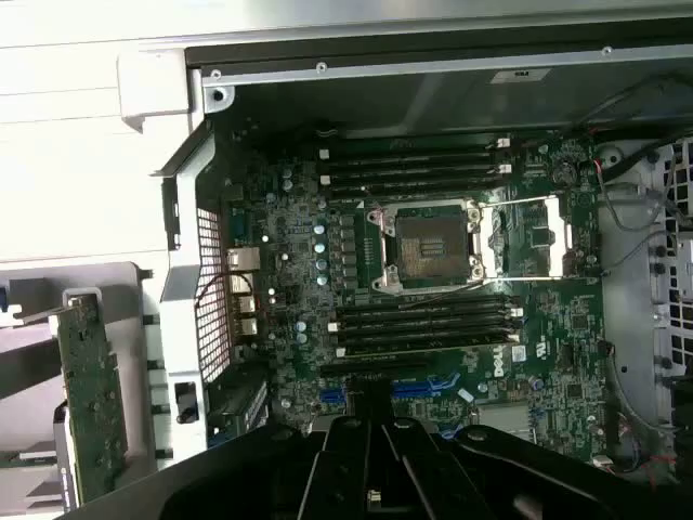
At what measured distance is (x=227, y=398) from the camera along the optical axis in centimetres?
27.0

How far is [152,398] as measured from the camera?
372mm

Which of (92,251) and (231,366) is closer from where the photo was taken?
(231,366)

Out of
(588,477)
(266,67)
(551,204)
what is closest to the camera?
(588,477)

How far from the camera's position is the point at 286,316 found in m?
0.35

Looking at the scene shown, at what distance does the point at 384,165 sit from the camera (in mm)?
349

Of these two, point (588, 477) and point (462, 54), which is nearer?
point (588, 477)

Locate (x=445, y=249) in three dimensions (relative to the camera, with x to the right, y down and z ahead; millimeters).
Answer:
(83, -13, 352)

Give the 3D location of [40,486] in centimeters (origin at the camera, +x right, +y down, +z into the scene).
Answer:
(-25.8, 18.8, 35.8)

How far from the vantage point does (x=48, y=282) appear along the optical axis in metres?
0.36

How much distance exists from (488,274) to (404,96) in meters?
0.16

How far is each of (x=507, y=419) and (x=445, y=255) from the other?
147 millimetres

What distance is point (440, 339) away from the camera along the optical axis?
354 millimetres

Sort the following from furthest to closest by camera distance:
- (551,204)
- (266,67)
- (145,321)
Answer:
(145,321), (551,204), (266,67)

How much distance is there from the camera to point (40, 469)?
364mm

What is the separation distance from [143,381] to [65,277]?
4.41 inches

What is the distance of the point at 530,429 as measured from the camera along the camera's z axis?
0.36m

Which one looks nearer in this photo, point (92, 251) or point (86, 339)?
point (86, 339)

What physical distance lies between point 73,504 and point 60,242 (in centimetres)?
20.9

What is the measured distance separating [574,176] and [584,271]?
0.263ft

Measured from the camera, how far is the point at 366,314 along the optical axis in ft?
1.16

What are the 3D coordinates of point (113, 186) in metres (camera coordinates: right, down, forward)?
(-0.200, -0.068, 0.365)

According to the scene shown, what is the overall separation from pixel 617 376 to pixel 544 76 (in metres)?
0.27
